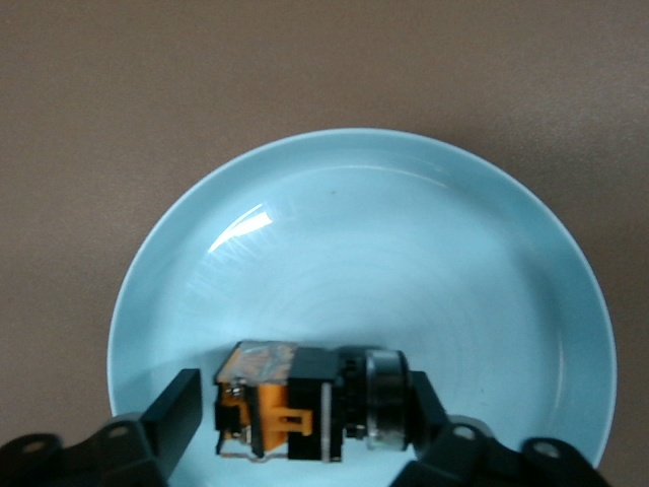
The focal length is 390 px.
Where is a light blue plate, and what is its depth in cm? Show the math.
Location: (355, 235)
Endpoints: (114, 312), (603, 301)
Size in the image = sqrt((603 - 114)^2 + (312 - 301)^2) = 489 px
True size ≈ 17.4 cm
Distance = focal length * true size / size in the image = 390 * 17.4 / 489 = 13.9 cm
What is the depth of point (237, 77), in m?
0.151
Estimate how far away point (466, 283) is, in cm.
14.9
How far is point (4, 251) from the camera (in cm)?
16.5
